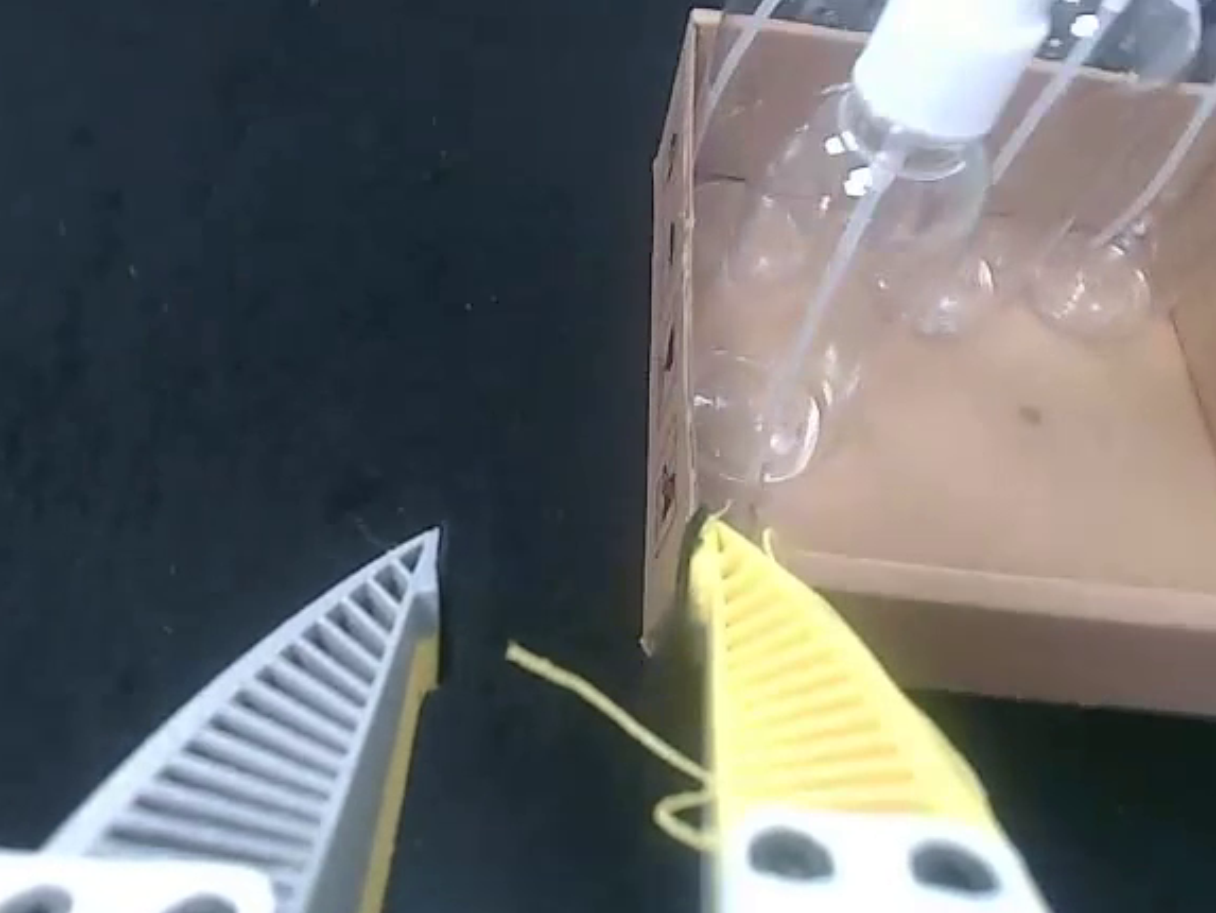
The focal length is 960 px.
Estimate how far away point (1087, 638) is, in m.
0.167
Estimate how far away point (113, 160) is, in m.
0.264
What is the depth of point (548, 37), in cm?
31.3
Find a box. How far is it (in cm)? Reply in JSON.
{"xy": [1030, 519], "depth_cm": 23.0}
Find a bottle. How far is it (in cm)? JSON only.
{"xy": [879, 183], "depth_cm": 15.6}
